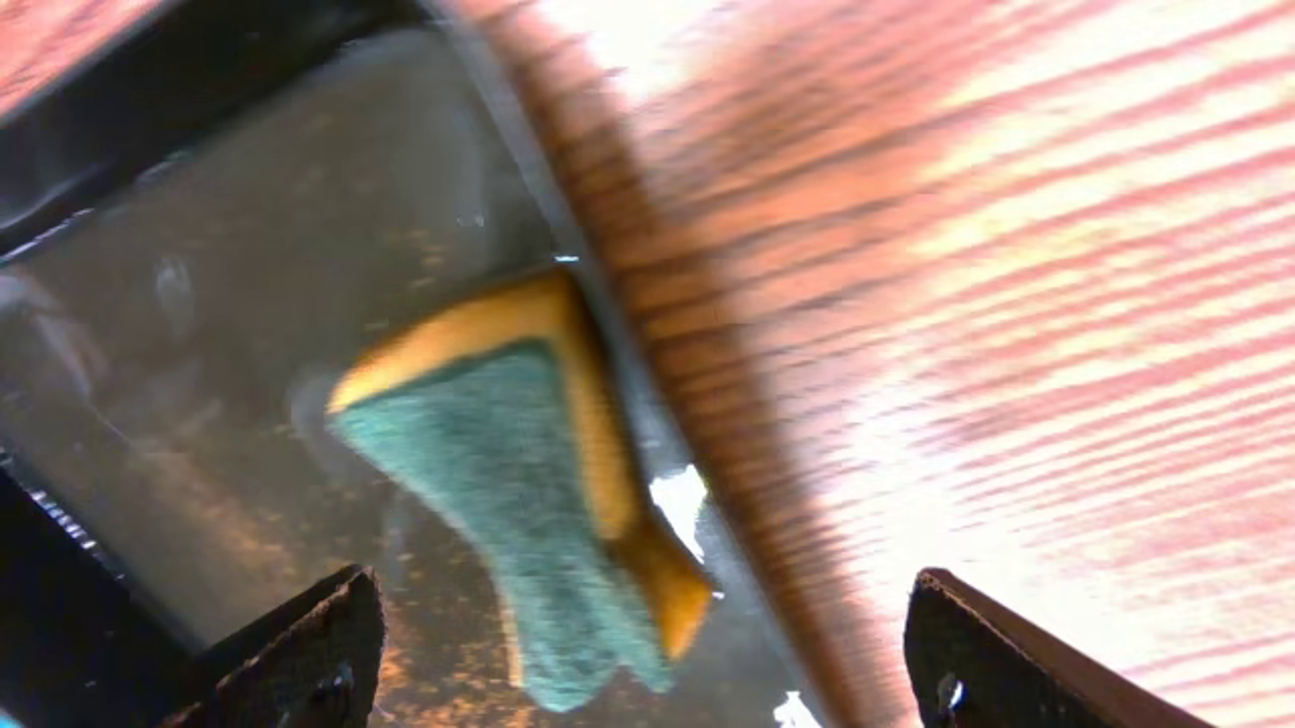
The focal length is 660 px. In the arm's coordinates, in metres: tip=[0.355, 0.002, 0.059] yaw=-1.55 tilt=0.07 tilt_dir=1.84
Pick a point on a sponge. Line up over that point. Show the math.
Sponge: at (514, 486)
Spot straight below the gripper: (660, 392)
Offset right in the image ≈ -0.028 m
Offset up in the image ≈ -0.006 m
Image right, in the arm's axes = (cos(yaw), sin(yaw)) = (cos(-1.55), sin(-1.55)) = (0.021, -1.000)
Image up, in the arm's axes = (-sin(yaw), cos(yaw)) = (1.000, 0.021)
Move = offset right * image right + offset up * image up = -0.028 * (0.021, -1.000) + (-0.006) * (1.000, 0.021) = (-0.007, 0.028) m
Goal = tip + move = (0.355, 0.002) + (-0.007, 0.028) = (0.348, 0.030) m
Distance to move = sqrt((-0.007)^2 + 0.028^2) = 0.029 m
Lined up already (within 0.02 m)? 0.029 >= 0.02, so no
